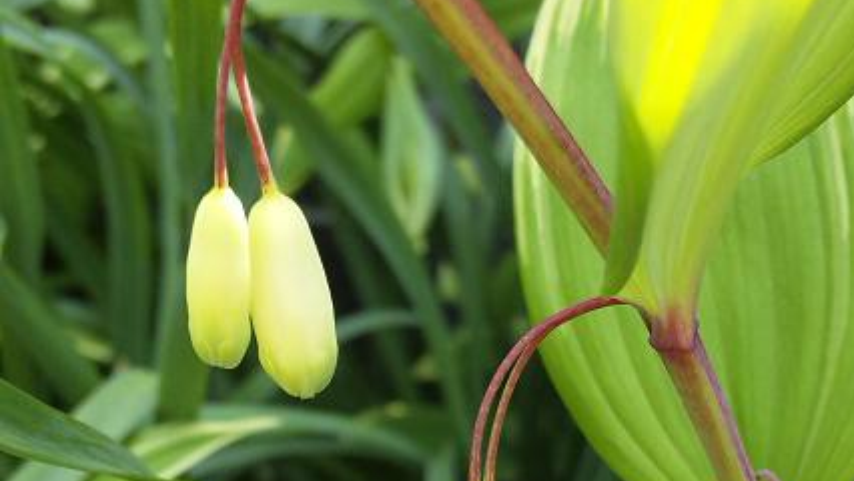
To grasp the flower bud at column 289, row 297, the gripper must open about 0.7 cm.
The reddish stem at column 235, row 35 lies at roughly 19.8 cm from the camera.
The leaf at column 756, row 283 and the flower bud at column 289, row 297 differ in depth, and the closer of them is the flower bud.
Looking through the camera, the pair of hanging flower buds at column 259, row 243 is about 20.0 cm away.
